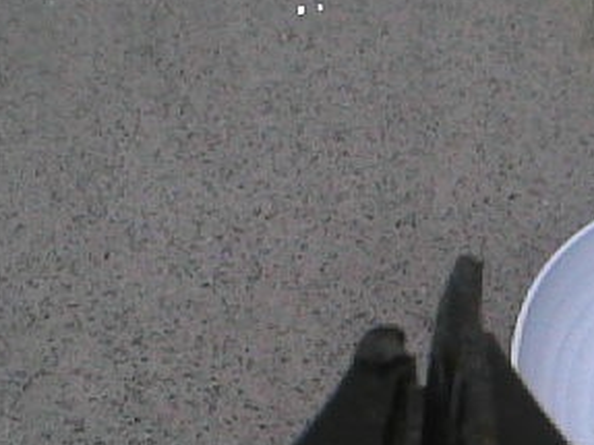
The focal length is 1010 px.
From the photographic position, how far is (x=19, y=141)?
0.529m

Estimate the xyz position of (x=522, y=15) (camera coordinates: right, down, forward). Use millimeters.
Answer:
(134, -124, 593)

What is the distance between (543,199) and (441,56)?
0.435ft

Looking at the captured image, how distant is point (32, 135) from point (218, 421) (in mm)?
213

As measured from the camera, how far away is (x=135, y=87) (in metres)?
0.559

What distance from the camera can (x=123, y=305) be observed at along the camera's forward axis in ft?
1.435

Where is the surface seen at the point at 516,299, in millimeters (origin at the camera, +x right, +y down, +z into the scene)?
(92, 32, 420)

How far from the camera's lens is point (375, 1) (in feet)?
2.019

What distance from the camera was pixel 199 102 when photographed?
54.5 cm

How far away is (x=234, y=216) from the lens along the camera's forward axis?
473 millimetres

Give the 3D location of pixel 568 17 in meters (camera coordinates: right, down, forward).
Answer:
(0.161, -0.123, 0.588)

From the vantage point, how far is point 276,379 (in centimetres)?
40.0

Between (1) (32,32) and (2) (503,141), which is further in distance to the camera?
(1) (32,32)

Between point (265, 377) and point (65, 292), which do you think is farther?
point (65, 292)

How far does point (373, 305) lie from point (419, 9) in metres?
0.246

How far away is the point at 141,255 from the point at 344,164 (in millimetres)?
106

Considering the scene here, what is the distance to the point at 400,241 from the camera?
1.484 ft

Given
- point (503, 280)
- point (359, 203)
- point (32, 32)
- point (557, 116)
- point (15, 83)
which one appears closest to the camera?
point (503, 280)

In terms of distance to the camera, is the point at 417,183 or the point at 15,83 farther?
the point at 15,83

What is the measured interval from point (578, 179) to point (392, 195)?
9.1cm

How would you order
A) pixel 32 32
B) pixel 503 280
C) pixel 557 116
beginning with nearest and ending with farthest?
pixel 503 280 < pixel 557 116 < pixel 32 32

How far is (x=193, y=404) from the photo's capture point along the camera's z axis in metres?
0.394

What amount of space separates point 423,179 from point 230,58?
0.494 feet
